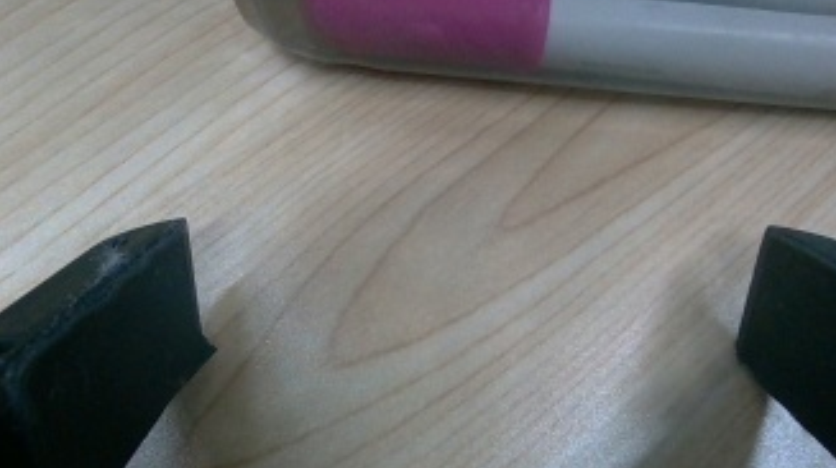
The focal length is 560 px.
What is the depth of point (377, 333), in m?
0.10
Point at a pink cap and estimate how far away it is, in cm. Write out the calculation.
Location: (425, 19)
Endpoints: (309, 5), (545, 26)
Size in pixels = √((545 - 309)² + (26 - 5)²) = 237 px
Actual size ≈ 4.5 cm
Distance from the camera = focal length × actual size / size in pixels = 560 × 4.5 / 237 = 10.6 cm
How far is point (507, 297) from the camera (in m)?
0.10
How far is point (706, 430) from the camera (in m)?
0.09
